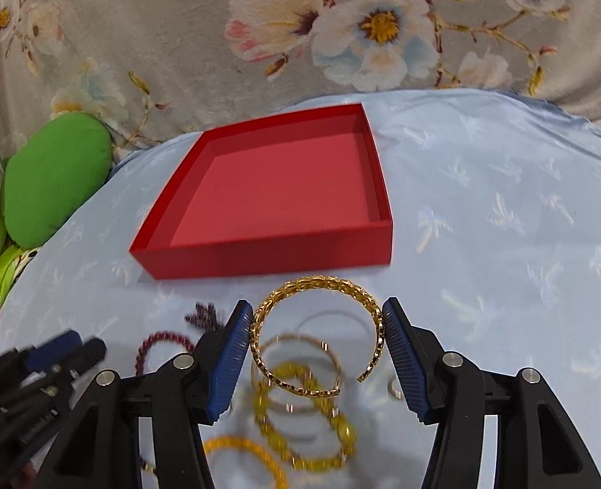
- Say the depth of point (496, 331). Report lengths in millimeters.
- ~156 mm.
- Say the depth of point (286, 334). Report lengths in millimeters.
- ~198 mm.
- Say the depth of point (309, 125). Report lengths in millimeters.
- ~374 mm.
- Say the depth of point (350, 135). Report lengths in millimeters.
- ~374 mm.
- Say the depth of point (114, 193). Report lengths in millimeters.
- ~431 mm.
- Say the depth of point (500, 113). Report lengths in millimeters.
- ~309 mm.
- How long would a straight line from point (500, 113) to point (350, 135) be, in millimeters?
- ~241 mm.
